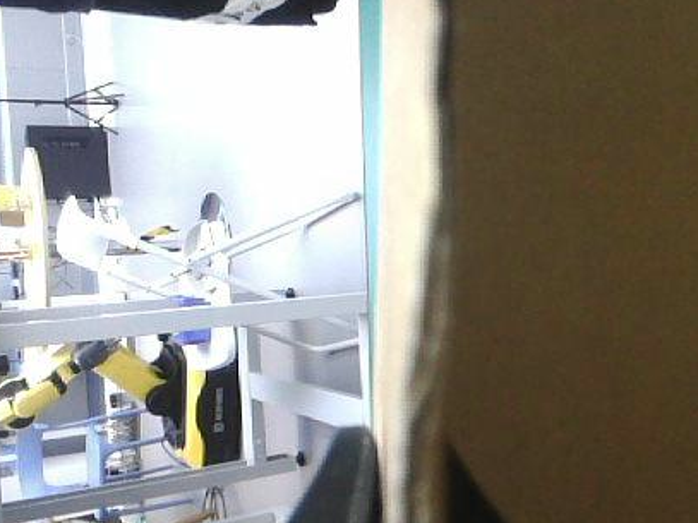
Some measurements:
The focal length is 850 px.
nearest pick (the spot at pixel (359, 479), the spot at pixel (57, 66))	The spot at pixel (359, 479).
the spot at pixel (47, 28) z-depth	424 centimetres.
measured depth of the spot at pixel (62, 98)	426 centimetres.
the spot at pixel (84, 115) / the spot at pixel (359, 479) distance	447 centimetres.
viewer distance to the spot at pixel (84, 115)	431 centimetres.
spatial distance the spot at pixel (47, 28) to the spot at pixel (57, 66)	19 centimetres.
